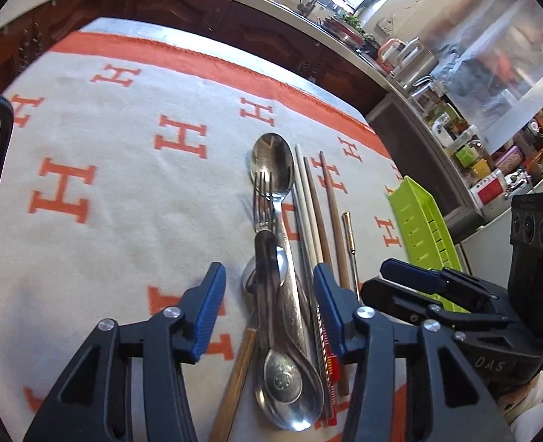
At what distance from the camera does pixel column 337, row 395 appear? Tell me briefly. From where the picture was taken, pixel column 337, row 395 is about 133 millimeters away.
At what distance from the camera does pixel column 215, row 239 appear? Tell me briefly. From where the picture was taken, pixel column 215, row 239 is about 151 millimeters away.
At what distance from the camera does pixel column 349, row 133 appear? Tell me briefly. From where the picture was taken, pixel column 349, row 133 is about 392 millimeters away.
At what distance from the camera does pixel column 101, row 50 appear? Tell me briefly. From where the picture was taken, pixel column 101, row 50 is about 169 millimeters away.
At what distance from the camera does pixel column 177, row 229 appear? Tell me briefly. From where the picture was taken, pixel column 177, row 229 is about 140 millimeters away.
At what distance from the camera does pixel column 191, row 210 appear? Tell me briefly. From where the picture was taken, pixel column 191, row 210 is about 151 millimeters away.
